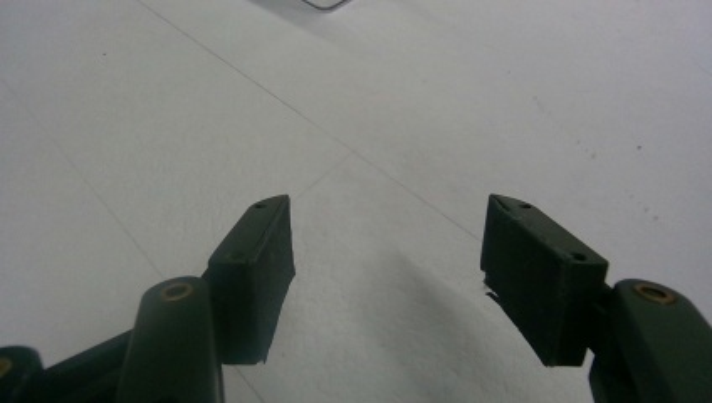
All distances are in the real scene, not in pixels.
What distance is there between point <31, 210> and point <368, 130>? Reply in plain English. That's roughly 0.153 m.
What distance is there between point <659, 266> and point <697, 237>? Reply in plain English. That's roughly 0.024 m.
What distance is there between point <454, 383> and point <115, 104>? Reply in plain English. That's roughly 0.205 m.
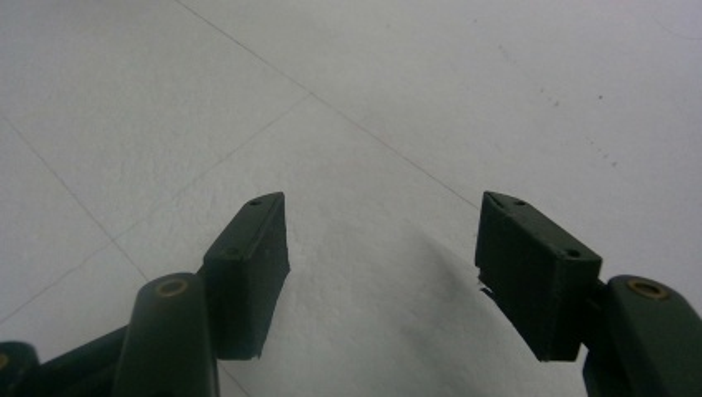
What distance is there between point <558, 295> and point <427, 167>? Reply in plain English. That's roughly 0.085 m.
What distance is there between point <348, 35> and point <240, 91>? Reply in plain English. That's roughly 0.062 m.
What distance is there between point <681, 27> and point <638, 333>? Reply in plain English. That's roughly 0.235 m.
